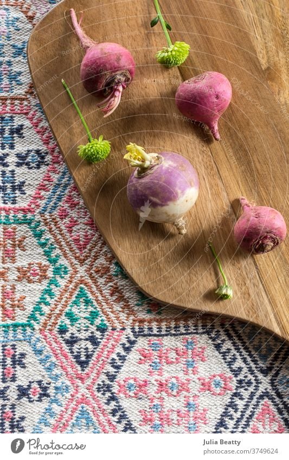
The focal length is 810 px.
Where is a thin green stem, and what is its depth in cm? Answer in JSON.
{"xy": [77, 110], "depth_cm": 70.8}
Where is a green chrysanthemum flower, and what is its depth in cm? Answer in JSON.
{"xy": [173, 54], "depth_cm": 70.3}
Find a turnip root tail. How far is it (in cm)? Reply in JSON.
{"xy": [81, 32], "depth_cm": 71.0}
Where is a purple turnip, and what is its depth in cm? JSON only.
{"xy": [104, 69], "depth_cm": 68.6}
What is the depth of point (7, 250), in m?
0.71
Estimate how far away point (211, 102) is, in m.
0.68
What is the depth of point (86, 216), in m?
0.72
